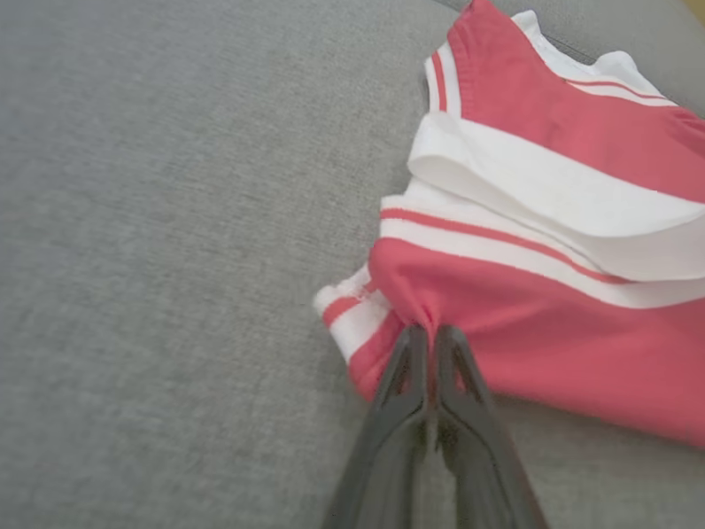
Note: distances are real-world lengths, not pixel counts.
Query: What is the direct line distance between the point at <250, 144> and the point at <236, 461>? Answer in a sentence.
Result: Going straight from the point at <250, 144> to the point at <236, 461> covers 10.0 cm.
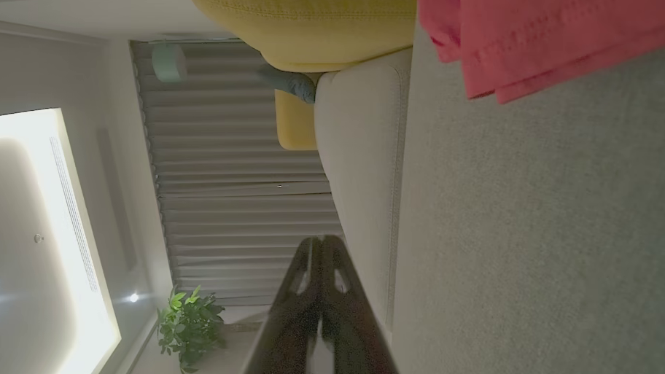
Query: What is the direct line distance between the point at <305, 128> and the point at <185, 243>? Answer in a sentence.
Result: Going straight from the point at <305, 128> to the point at <185, 243> covers 218.8 cm.
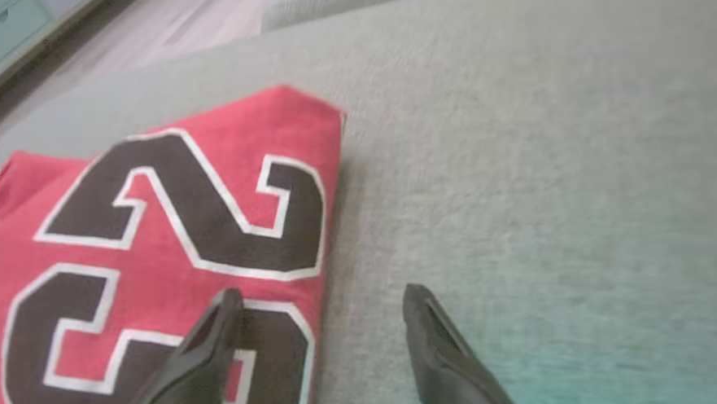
Query: What is the direct line distance between the point at <15, 103> and the point at <292, 184>? Answer in a sentence.
Result: Going straight from the point at <15, 103> to the point at <292, 184> covers 238.9 cm.
